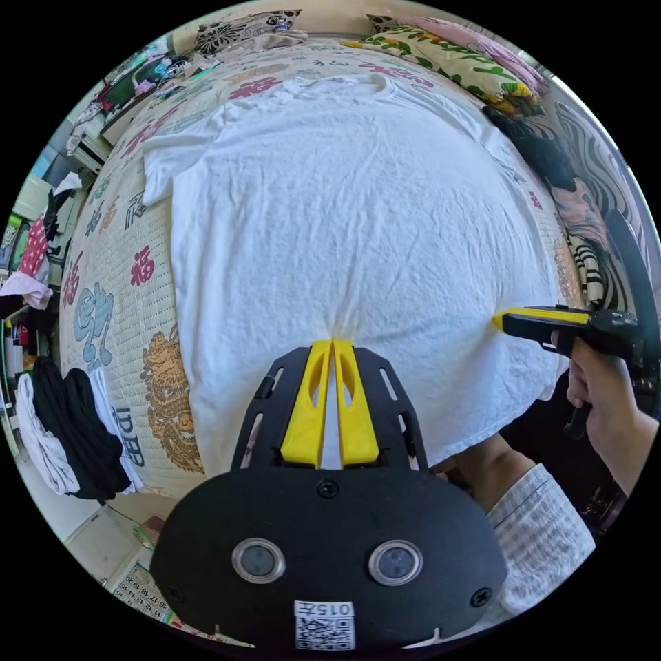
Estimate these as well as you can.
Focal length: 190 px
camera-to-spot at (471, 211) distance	0.174 meters
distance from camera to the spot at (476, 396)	0.183 meters
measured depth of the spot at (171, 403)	0.161 meters
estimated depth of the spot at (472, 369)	0.180 meters
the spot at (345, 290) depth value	0.167 meters
